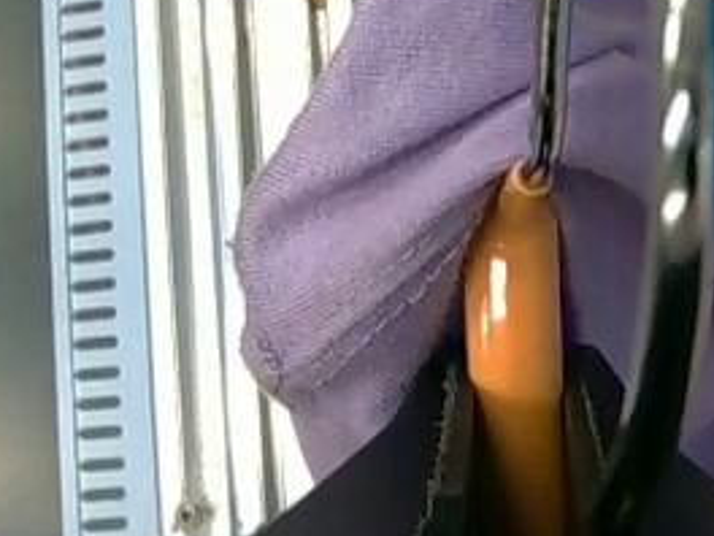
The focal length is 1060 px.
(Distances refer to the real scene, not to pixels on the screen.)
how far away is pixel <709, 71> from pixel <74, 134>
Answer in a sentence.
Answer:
They're about 39.7 cm apart.
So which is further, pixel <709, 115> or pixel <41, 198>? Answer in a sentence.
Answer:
It's pixel <41, 198>.
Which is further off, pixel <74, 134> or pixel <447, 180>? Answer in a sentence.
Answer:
Pixel <74, 134> is the more distant one.
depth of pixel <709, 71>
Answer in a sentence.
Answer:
The camera is 6.1 cm from pixel <709, 71>.
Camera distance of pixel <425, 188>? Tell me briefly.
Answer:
Maybe 11.1 cm.
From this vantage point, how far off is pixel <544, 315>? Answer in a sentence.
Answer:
It's roughly 11.5 cm from the lens.
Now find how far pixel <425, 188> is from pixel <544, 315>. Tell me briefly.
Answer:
Roughly 2.0 cm.
